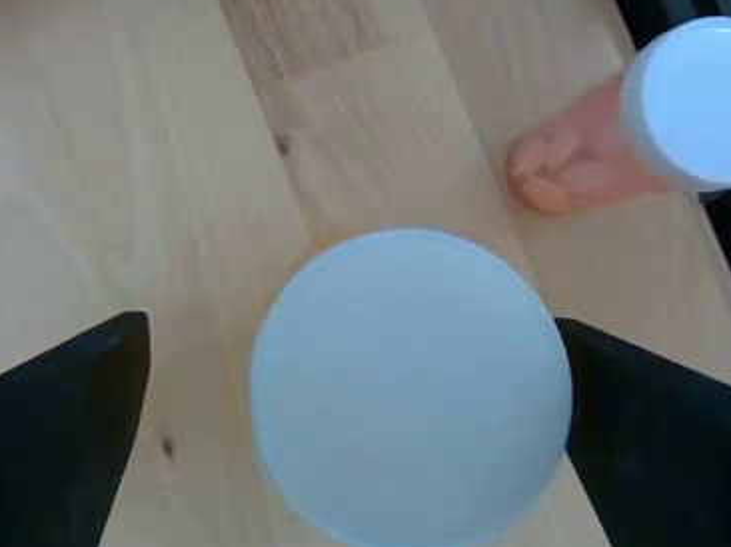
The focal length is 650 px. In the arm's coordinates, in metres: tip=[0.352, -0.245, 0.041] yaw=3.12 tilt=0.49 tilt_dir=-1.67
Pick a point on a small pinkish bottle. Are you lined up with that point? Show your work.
Small pinkish bottle: pixel (690, 124)
Spot straight below the gripper: (349, 350)
Gap right in the image ≈ 0.049 m
Gap up in the image ≈ 0.033 m
Image right, in the arm's axes = (cos(yaw), sin(yaw)) = (cos(3.12), sin(3.12)) = (-1.000, 0.022)
Image up, in the arm's axes = (-sin(yaw), cos(yaw)) = (-0.022, -1.000)
Move = gap right × image right + gap up × image up = 0.049 × (-1.000, 0.022) + 0.033 × (-0.022, -1.000) = (-0.050, -0.032) m
New position = tip + move = (0.352, -0.245) + (-0.050, -0.032) = (0.302, -0.277) m
Distance to move = √((-0.050)² + (-0.032)²) = 0.059 m
Lined up (within 0.02 m)? 0.059 ≥ 0.02, so no
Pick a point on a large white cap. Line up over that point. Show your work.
Large white cap: pixel (414, 382)
Spot straight below the gripper: (349, 350)
Gap right in the image ≈ 0.006 m
Gap up in the image ≈ -0.003 m
Image right, in the arm's axes = (cos(yaw), sin(yaw)) = (cos(3.12), sin(3.12)) = (-1.000, 0.022)
Image up, in the arm's axes = (-sin(yaw), cos(yaw)) = (-0.022, -1.000)
Move = gap right × image right + gap up × image up = 0.006 × (-1.000, 0.022) + (-0.003) × (-0.022, -1.000) = (-0.006, 0.003) m
New position = tip + move = (0.352, -0.245) + (-0.006, 0.003) = (0.346, -0.242) m
Distance to move = √((-0.006)² + 0.003²) = 0.007 m
Lined up before the move (within 0.02 m)? 0.007 < 0.02, so yes
